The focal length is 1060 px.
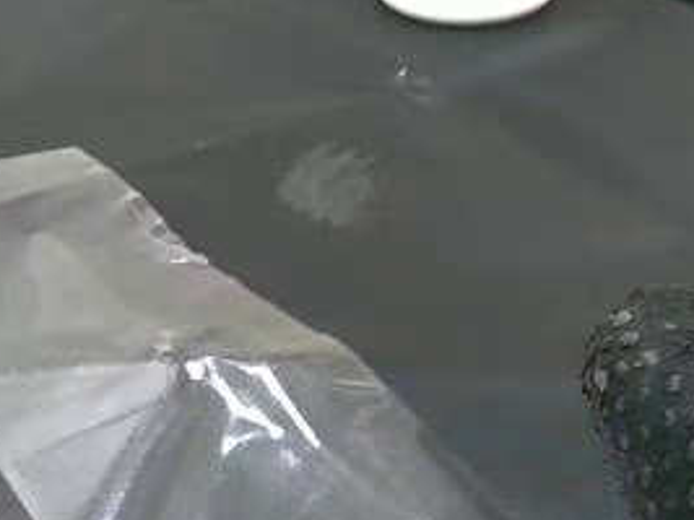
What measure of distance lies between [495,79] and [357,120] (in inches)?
1.77

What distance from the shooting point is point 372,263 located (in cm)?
24.1

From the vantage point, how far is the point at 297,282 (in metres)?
0.23

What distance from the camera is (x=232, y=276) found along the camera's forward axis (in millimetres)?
236

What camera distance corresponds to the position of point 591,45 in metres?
0.33

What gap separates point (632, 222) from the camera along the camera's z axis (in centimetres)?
25.6

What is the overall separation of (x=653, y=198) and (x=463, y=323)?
0.229 feet

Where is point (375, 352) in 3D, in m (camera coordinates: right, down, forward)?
(0.005, 0.019, 0.214)

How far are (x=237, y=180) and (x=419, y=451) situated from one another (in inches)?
4.19

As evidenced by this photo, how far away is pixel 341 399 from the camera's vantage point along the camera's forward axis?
0.20 metres

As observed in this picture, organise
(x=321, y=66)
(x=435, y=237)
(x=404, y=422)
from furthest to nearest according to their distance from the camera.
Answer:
(x=321, y=66), (x=435, y=237), (x=404, y=422)

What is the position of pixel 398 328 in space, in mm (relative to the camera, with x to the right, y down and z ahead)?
(10, 14, 221)

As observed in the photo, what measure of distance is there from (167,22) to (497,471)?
0.724ft

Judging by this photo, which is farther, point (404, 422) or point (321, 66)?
point (321, 66)

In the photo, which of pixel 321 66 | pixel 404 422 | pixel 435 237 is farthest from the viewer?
pixel 321 66

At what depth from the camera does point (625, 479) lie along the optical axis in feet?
0.32

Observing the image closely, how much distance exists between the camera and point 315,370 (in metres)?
0.21

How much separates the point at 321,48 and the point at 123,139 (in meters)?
0.08

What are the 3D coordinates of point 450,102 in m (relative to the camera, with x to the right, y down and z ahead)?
(0.028, -0.044, 0.305)

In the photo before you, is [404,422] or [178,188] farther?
[178,188]

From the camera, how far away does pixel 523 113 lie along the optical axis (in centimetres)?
29.8
